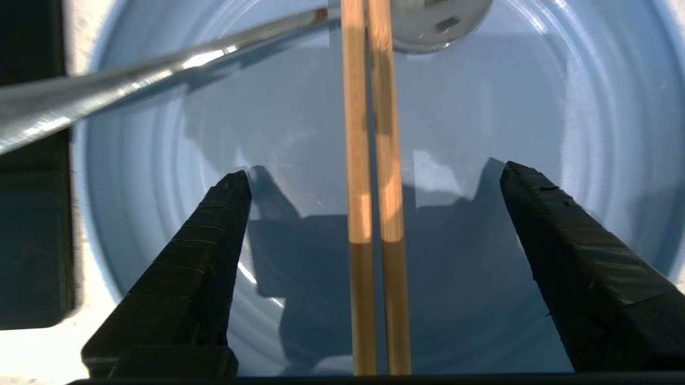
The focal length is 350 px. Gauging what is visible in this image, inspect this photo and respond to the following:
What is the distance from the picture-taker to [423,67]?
136mm

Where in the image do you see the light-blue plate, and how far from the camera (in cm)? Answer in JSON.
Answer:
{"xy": [481, 134], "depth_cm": 13.6}

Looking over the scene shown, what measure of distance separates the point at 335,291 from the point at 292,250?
2.3 centimetres

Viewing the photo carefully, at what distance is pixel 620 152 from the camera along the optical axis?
0.129 m

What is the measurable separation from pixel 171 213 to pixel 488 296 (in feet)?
0.415

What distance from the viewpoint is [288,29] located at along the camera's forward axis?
131 millimetres

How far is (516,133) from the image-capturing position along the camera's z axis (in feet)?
0.444

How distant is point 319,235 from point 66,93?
0.100 metres

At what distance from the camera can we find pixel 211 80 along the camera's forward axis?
137mm

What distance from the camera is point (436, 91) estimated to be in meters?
0.136

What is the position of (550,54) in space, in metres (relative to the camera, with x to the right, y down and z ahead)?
(0.081, -0.055, 0.134)

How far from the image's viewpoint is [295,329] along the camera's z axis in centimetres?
13.4

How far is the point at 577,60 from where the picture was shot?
132mm

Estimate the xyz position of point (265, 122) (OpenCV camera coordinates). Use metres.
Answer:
(-0.030, -0.030, 0.138)
